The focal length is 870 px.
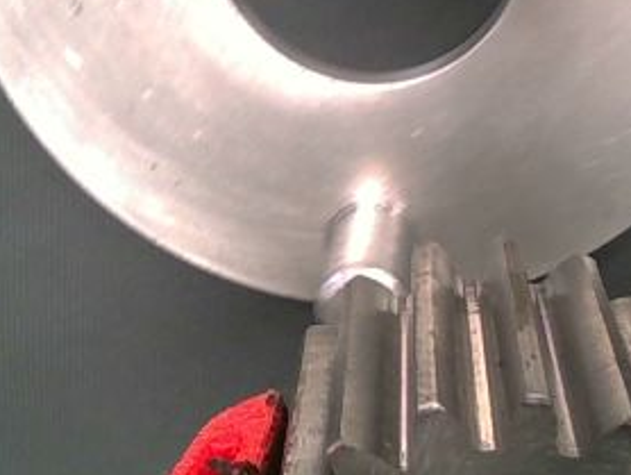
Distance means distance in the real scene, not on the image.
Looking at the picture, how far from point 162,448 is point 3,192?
0.07m

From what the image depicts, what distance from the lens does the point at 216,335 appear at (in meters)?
0.18

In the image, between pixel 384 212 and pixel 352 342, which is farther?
pixel 384 212

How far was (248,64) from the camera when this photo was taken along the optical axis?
0.15 meters

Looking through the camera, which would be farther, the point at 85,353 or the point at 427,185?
the point at 85,353

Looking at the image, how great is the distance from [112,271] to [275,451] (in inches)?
4.04

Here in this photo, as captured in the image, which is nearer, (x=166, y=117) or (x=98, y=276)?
(x=166, y=117)

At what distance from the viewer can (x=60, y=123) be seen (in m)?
0.16

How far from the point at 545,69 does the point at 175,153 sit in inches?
2.65

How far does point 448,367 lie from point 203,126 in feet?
0.30

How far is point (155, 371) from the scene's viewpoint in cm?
19.2

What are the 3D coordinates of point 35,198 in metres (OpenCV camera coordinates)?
(-0.054, -0.008, 0.175)

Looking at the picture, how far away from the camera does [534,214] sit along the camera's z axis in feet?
0.51

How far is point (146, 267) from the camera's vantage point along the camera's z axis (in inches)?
7.05

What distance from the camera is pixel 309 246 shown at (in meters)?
0.16

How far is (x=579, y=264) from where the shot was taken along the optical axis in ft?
0.29

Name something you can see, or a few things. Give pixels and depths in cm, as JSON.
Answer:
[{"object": "bare peg", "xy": [357, 239], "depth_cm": 14.8}, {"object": "round silver plate", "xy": [123, 96], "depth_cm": 15.6}]

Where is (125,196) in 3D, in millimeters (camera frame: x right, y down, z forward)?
(-35, -8, 166)
